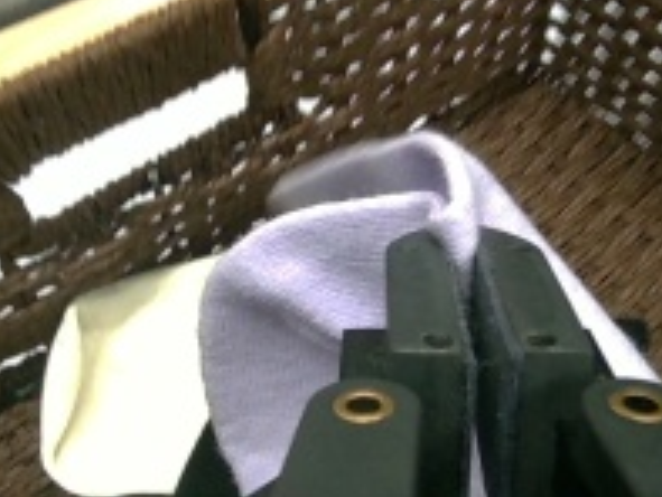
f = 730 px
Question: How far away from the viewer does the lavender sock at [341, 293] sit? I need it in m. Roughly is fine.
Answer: 0.13 meters

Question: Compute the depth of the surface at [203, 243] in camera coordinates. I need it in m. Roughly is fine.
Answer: 0.27 meters

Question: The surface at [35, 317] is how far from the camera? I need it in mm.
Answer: 234 millimeters

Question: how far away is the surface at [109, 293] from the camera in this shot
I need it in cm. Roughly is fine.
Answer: 24 centimeters

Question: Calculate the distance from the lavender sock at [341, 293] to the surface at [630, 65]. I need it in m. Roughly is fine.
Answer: 0.22 meters

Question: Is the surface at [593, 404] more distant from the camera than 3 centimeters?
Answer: yes

